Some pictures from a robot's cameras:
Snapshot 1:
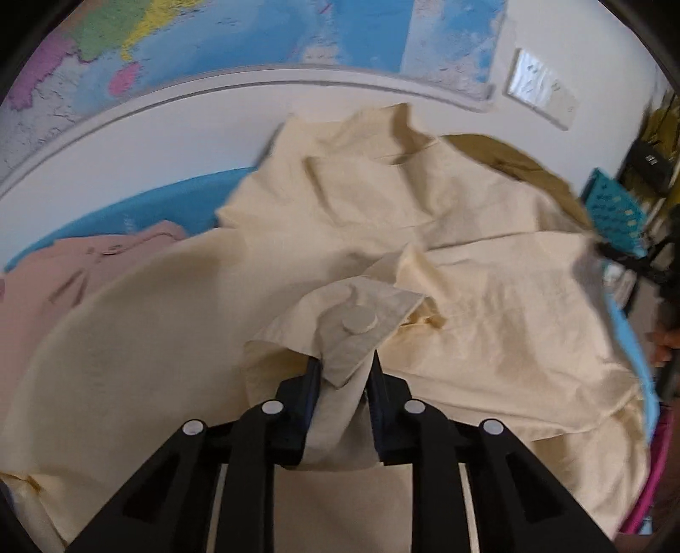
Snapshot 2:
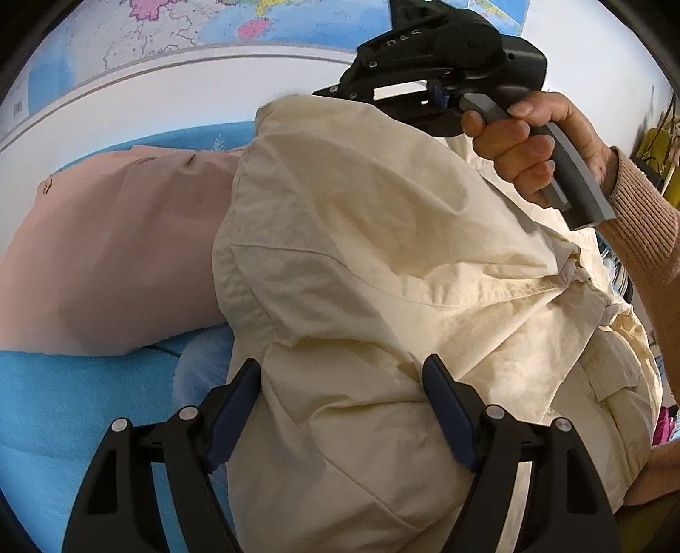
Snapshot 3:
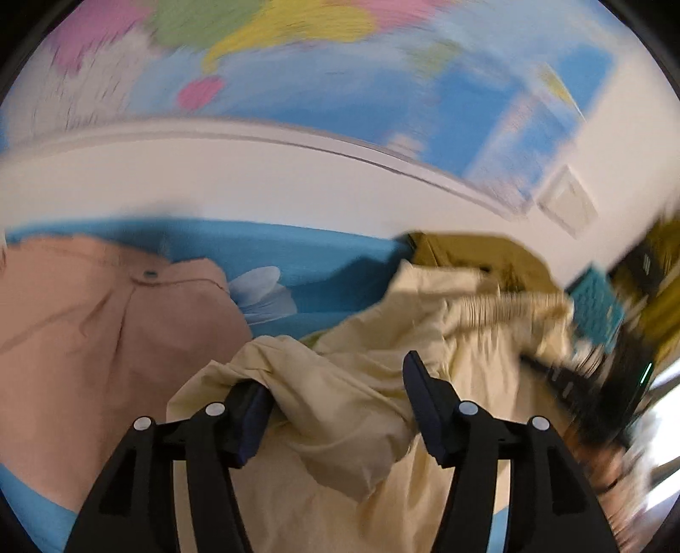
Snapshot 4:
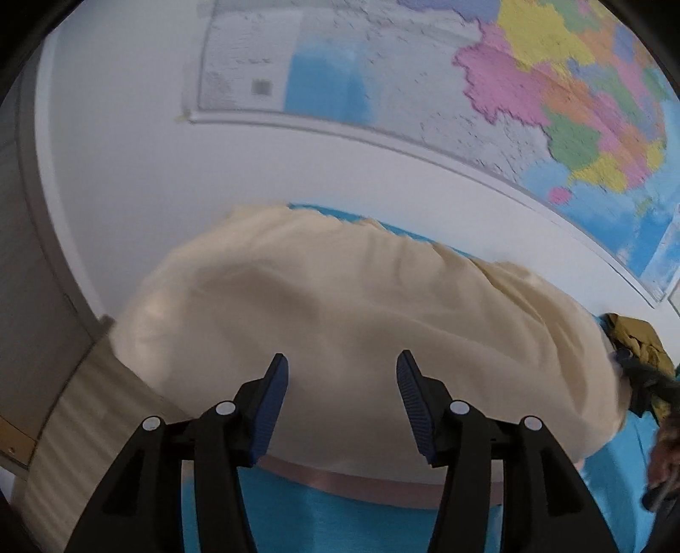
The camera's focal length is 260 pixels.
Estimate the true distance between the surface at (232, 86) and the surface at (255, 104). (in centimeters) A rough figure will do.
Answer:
4
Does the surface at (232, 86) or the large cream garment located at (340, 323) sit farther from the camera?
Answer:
surface at (232, 86)
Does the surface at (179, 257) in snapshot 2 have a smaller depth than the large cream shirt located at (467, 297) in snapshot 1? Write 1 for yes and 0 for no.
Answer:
1
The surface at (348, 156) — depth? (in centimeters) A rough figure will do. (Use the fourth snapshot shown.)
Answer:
26
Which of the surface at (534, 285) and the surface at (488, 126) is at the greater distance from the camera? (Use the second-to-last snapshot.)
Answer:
surface at (534, 285)
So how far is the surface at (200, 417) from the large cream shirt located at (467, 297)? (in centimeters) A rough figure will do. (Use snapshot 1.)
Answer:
18
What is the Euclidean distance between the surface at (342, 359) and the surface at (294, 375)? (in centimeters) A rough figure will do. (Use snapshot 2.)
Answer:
2
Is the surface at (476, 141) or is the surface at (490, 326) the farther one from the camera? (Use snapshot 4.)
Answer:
surface at (476, 141)
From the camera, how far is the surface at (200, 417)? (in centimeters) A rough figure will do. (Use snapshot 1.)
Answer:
11
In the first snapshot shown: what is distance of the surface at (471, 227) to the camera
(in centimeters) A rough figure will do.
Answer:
20
